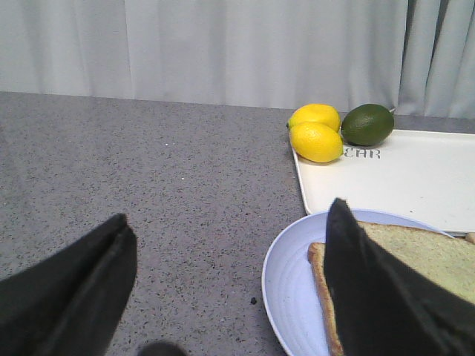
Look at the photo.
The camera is 276 mm above the work surface.
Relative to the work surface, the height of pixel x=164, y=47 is 105 mm.
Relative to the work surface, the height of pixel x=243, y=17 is 161 mm.
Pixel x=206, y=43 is 115 mm above the work surface.
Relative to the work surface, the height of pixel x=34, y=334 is 215 mm.
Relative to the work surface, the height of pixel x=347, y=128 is 37 mm.
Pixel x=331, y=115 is 55 mm above the work surface.
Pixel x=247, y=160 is 0 mm above the work surface.
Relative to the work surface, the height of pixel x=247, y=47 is 112 mm.
